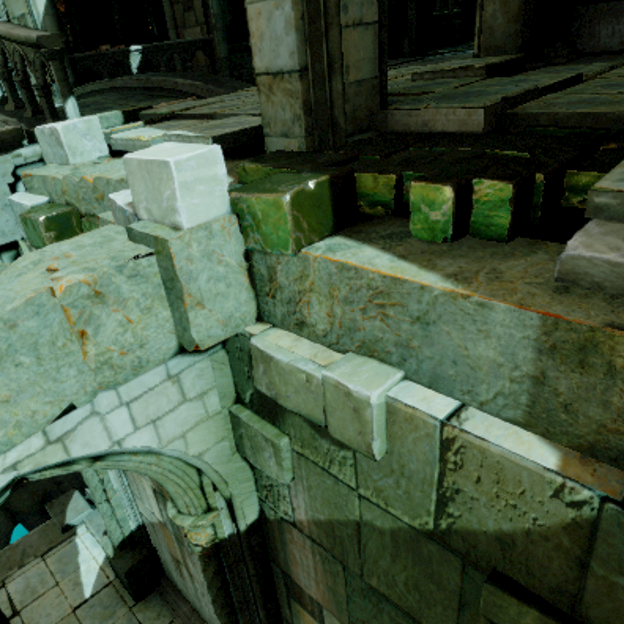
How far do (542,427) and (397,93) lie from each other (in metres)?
3.59

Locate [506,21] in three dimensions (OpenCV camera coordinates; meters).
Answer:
(1.99, -3.01, 5.66)

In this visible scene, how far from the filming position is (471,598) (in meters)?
2.86

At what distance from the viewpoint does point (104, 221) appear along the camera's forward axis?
15.5ft

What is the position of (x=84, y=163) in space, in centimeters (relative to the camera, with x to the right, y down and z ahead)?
(-270, -174, 582)

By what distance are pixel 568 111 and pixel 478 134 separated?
21.3 inches

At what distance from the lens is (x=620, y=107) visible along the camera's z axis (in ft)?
11.1

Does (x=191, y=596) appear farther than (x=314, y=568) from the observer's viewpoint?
Yes

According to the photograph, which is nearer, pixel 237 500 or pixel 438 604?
pixel 438 604

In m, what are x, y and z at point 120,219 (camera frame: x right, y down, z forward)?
(-1.50, -0.71, 3.84)

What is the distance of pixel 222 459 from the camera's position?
156 inches

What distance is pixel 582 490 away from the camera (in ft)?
6.83

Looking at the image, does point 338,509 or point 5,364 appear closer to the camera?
point 5,364

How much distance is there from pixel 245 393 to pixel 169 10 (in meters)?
19.3

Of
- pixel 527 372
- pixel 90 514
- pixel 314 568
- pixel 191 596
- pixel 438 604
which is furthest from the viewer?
pixel 90 514

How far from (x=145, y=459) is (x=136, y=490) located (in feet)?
16.6

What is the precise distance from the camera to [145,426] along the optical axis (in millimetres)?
3325

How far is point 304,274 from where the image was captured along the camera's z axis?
117 inches

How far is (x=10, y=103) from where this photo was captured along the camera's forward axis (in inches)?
307

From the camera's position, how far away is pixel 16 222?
5944 mm

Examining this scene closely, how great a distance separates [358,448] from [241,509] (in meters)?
1.95

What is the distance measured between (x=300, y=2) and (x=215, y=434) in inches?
124

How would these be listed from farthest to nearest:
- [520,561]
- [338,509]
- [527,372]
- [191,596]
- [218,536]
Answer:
1. [191,596]
2. [218,536]
3. [338,509]
4. [520,561]
5. [527,372]
